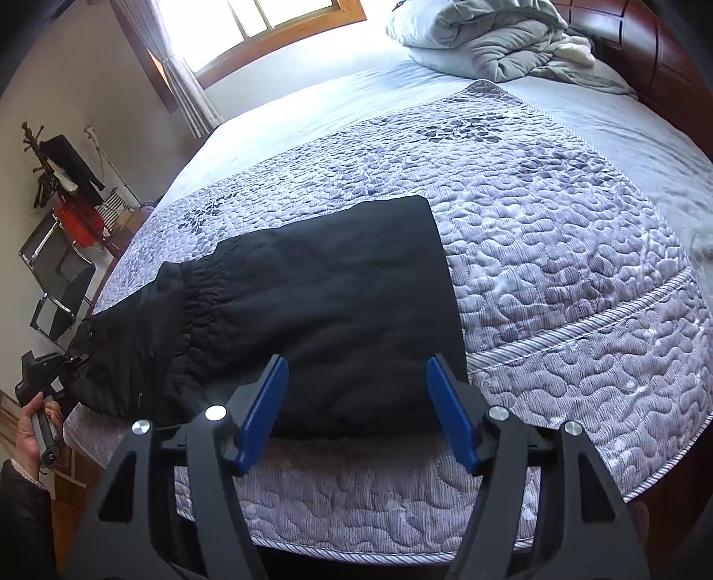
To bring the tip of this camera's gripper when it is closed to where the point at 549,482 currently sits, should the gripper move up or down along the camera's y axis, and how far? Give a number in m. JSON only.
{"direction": "down", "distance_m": 0.021}

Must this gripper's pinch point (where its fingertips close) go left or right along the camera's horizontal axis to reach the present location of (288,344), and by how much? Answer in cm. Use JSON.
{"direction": "left", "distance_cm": 5.2}

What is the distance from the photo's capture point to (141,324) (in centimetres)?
29.3

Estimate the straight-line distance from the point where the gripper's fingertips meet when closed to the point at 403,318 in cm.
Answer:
6.7

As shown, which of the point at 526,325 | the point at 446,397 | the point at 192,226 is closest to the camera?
the point at 446,397

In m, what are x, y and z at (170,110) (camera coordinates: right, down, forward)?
(-1.565, -1.511, 1.483)

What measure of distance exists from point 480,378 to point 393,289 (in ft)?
0.331

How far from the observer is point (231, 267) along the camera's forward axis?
266mm

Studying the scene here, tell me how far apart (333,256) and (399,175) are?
0.216 m

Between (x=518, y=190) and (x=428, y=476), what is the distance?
1.038 ft

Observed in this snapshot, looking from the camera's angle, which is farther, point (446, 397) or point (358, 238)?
point (358, 238)

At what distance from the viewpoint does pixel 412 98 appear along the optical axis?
62.4 cm

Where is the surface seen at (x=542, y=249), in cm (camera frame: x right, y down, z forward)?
(18.1, -4.2, 22.2)

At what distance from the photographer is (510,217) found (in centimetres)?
25.7

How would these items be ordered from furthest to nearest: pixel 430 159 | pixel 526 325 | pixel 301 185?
pixel 301 185, pixel 430 159, pixel 526 325

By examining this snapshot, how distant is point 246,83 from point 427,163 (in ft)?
6.447

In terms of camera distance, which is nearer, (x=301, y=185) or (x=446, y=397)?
(x=446, y=397)

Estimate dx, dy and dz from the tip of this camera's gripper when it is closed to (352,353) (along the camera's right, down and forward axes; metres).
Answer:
(-0.005, 0.004, 0.050)

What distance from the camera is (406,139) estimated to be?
462 millimetres

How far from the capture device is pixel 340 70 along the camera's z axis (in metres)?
1.441

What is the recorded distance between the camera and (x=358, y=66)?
141.9 centimetres

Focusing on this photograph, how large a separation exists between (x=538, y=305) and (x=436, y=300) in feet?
0.333

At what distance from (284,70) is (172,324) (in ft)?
6.604

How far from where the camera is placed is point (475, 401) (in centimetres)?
8.3

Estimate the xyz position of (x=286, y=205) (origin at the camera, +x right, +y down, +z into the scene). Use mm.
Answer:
(-119, -144, 428)

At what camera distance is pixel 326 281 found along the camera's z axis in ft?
0.709

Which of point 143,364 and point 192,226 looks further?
point 192,226
